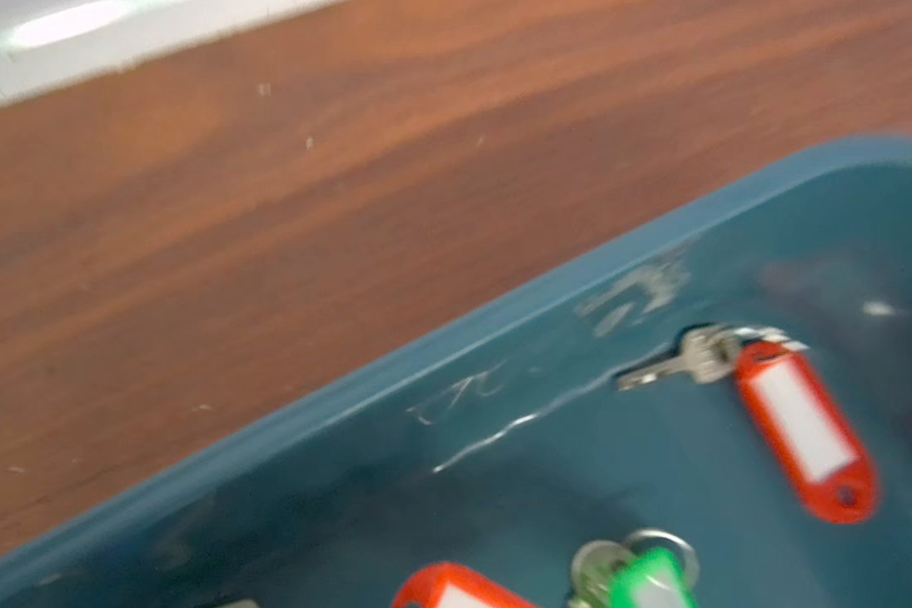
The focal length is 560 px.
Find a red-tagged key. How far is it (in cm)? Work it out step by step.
Location: (798, 418)
Edges: (774, 451), (840, 412)
Size in pixels = √((840 - 774)² + (451 - 412)²) = 77 px
Real size ≈ 2.0 cm
Depth = focal length · real size / size in pixels = 560 · 2.0 / 77 = 14.5 cm
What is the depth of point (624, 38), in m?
0.196
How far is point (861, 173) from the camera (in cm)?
10.8
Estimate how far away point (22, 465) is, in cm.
14.9
